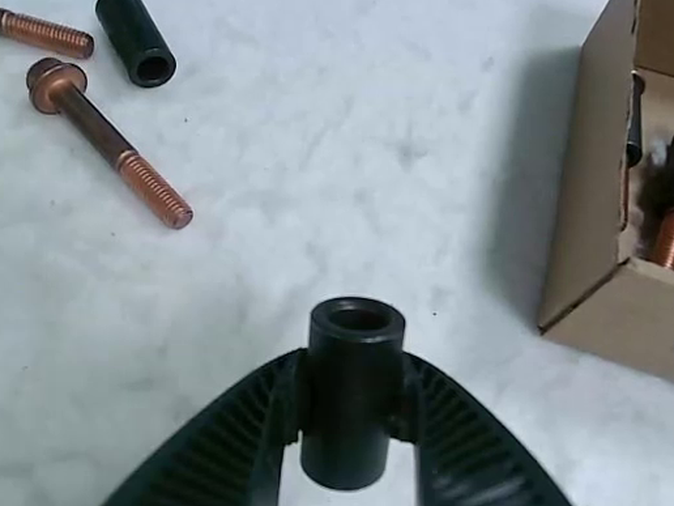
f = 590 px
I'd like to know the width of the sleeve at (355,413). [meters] 0.024 m
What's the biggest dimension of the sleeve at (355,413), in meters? 0.041 m
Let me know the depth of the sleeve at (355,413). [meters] 0.122 m
